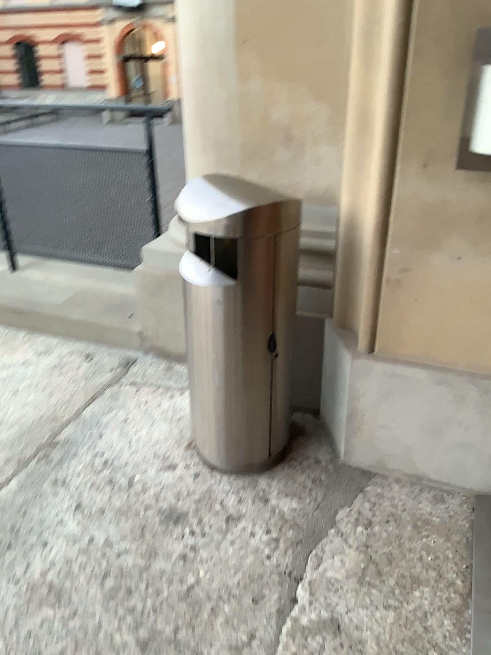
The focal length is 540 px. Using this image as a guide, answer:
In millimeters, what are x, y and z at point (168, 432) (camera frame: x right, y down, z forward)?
(-315, 466, 2258)

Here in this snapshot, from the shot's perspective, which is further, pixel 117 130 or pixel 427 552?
pixel 117 130

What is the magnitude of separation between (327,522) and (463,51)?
1.47 metres

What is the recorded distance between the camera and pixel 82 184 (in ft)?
10.1

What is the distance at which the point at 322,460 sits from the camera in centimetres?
210

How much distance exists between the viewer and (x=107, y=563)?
1707 mm

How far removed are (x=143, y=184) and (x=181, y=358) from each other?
959mm

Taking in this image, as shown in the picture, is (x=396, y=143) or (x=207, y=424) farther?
(x=207, y=424)

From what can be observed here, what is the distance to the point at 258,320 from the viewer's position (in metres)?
1.74

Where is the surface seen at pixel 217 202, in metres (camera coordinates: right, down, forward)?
(-0.08, -0.35, 1.63)

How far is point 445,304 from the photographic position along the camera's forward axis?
1697 millimetres

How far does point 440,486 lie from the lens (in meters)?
1.98

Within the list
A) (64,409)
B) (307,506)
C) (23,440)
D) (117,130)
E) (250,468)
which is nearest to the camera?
(307,506)

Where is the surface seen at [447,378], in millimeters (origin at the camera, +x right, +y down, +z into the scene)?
(664, 190, 1773)

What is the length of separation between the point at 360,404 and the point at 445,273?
570 mm

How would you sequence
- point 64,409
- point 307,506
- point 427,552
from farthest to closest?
point 64,409
point 307,506
point 427,552

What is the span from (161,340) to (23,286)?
42.4 inches

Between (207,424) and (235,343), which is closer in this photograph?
(235,343)

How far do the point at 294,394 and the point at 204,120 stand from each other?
123 cm

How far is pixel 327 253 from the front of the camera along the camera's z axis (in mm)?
2137

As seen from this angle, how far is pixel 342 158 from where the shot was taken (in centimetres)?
186

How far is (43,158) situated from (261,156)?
160cm

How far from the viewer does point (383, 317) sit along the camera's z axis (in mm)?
1805
